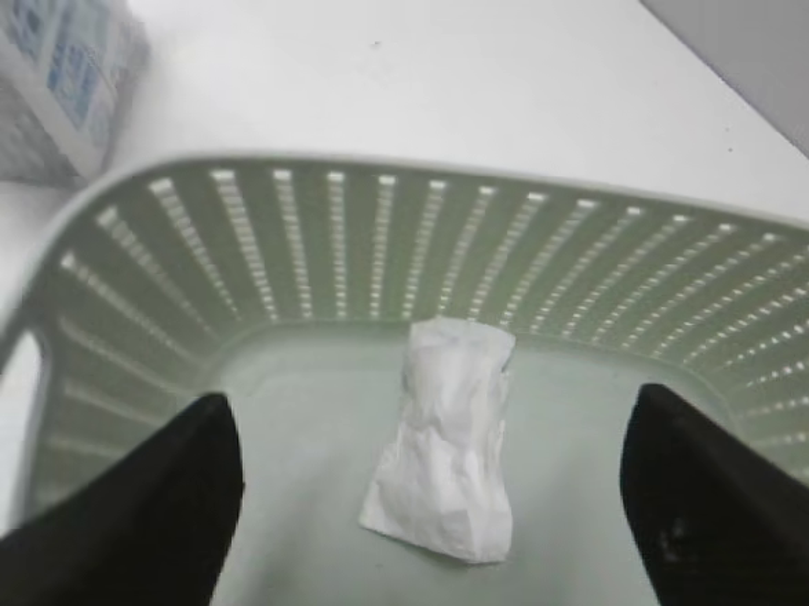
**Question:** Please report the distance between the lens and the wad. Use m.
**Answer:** 0.195m.

